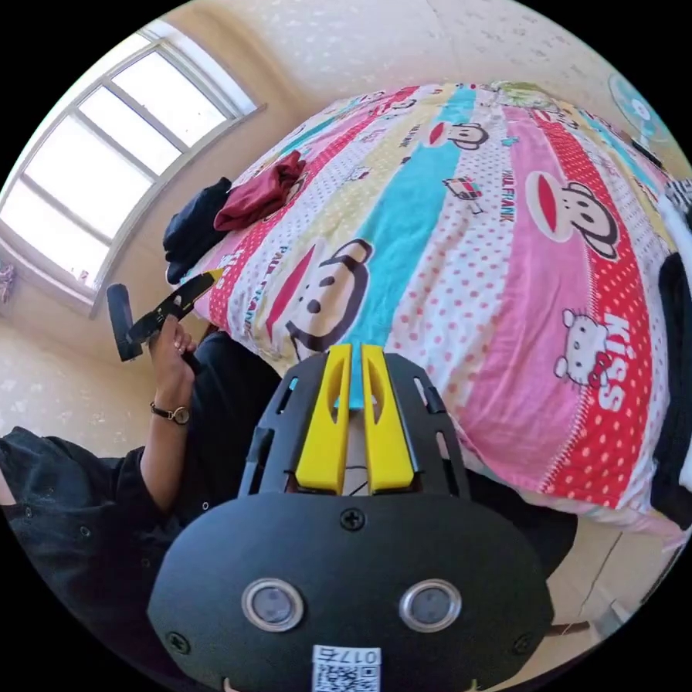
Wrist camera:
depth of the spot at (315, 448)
67 mm.
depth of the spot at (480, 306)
212 mm.
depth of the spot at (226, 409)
354 mm.
